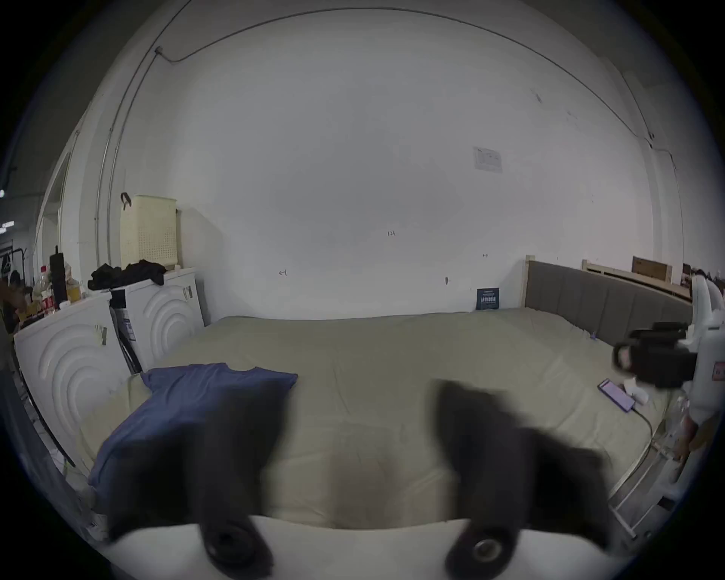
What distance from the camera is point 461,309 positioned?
4.173ft

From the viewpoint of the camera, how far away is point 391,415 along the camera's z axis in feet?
1.524

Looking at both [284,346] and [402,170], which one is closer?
[284,346]

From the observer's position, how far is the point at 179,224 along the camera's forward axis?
1.116m

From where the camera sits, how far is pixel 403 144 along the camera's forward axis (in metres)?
1.054

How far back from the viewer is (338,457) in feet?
1.142

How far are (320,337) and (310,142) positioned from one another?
1097mm

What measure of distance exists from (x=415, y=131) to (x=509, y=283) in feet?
3.786

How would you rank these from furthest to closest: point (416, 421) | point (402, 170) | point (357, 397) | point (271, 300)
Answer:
point (271, 300)
point (402, 170)
point (357, 397)
point (416, 421)

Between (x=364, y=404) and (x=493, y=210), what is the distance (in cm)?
131.3

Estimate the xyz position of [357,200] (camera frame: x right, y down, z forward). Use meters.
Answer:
(-0.029, -0.504, 1.129)

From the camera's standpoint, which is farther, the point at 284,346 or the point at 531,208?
the point at 531,208

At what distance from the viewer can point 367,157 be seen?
1074mm

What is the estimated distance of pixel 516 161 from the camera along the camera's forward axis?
3.459 feet

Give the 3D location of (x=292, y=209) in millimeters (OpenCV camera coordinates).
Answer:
(-405, -469, 1133)

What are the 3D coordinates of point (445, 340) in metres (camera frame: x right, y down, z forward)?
(0.348, 0.209, 0.847)

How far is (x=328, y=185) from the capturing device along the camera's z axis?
3.633 feet

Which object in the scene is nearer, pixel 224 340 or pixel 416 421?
pixel 416 421

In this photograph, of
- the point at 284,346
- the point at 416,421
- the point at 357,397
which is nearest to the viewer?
the point at 416,421

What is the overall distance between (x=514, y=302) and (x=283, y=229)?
5.216 feet

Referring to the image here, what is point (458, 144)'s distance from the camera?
104.9 centimetres

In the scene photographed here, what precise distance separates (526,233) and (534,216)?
0.153 metres

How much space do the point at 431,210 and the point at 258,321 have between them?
1181 mm
